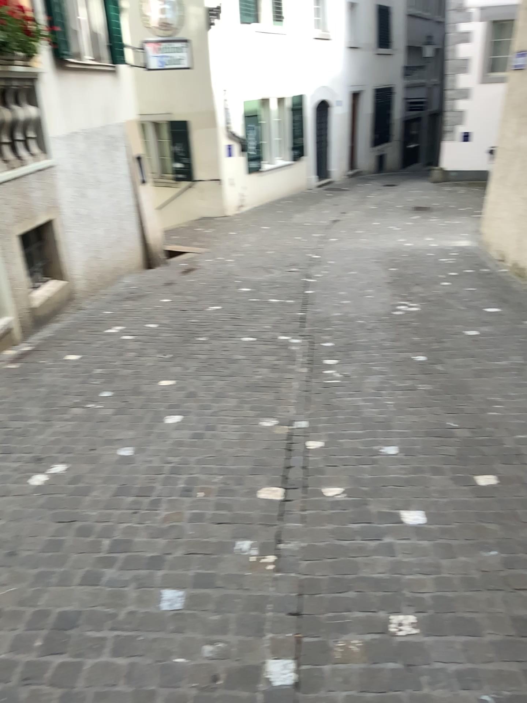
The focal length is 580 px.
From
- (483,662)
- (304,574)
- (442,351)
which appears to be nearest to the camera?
(483,662)

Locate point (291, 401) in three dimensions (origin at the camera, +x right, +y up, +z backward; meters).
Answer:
(0.19, -0.38, -3.91)

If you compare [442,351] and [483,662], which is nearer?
[483,662]

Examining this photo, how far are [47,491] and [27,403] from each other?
48.3 inches

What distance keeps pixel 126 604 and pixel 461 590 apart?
1.21 m

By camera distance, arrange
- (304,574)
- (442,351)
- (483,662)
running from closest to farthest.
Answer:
(483,662) < (304,574) < (442,351)

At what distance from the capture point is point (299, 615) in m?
2.04

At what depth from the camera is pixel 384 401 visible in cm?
383

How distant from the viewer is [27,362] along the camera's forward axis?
475 cm

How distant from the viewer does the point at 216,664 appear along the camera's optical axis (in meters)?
1.85

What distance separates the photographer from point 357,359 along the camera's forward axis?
4.62 m

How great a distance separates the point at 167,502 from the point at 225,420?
3.17 ft

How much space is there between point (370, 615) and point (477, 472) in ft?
3.86

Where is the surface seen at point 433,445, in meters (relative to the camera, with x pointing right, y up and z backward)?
(0.94, -0.56, -3.21)

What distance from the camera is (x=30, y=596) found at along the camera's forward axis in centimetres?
215

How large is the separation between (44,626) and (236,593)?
26.5 inches

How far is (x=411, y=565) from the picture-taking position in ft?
7.40

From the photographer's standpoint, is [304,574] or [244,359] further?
[244,359]

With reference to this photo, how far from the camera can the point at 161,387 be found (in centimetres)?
418

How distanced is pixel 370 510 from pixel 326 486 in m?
0.29

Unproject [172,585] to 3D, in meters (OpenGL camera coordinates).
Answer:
(-0.34, -0.91, -2.20)

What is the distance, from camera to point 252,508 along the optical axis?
270 centimetres
